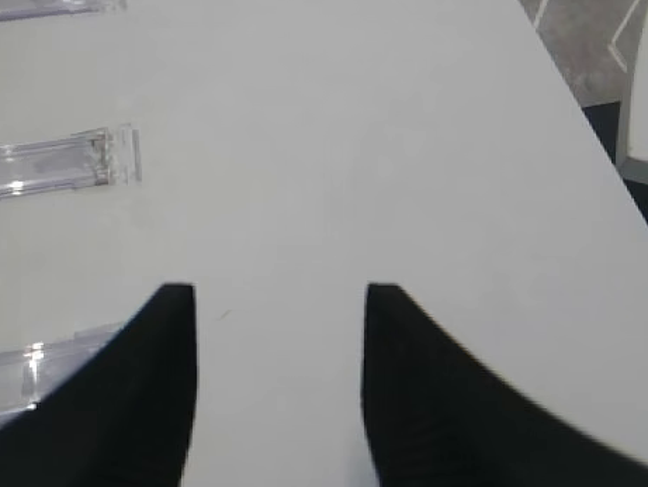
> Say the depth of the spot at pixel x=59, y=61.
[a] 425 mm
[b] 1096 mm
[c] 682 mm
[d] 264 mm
a
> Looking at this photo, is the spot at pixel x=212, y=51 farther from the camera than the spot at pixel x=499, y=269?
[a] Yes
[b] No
a
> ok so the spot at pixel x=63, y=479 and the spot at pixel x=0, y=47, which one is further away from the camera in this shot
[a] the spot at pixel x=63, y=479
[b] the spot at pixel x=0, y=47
b
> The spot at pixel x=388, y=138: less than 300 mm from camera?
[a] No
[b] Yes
a
